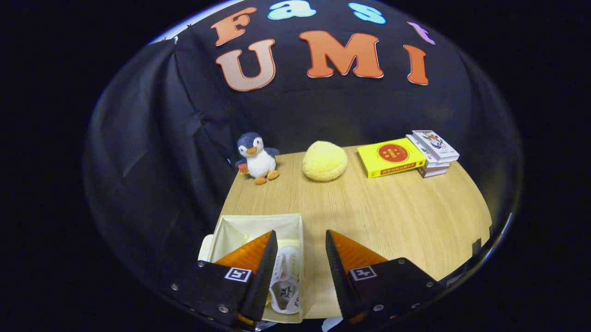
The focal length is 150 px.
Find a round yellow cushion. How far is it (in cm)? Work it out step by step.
Location: (324, 160)
Edge pixels: (305, 154), (344, 171)
Span in the image = sqrt((344 - 305)^2 + (171 - 154)^2) = 43 px
Real span: about 15.2 cm
Depth = focal length * real span / span in the image = 150 * 15.2 / 43 = 53.0 cm
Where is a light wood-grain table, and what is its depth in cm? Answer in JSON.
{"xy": [383, 212], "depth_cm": 40.2}
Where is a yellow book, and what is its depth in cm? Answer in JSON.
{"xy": [390, 157], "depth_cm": 51.3}
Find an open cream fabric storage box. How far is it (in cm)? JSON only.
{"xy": [258, 230], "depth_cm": 32.0}
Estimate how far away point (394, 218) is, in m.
0.374
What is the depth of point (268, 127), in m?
0.756
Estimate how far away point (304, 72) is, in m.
0.520
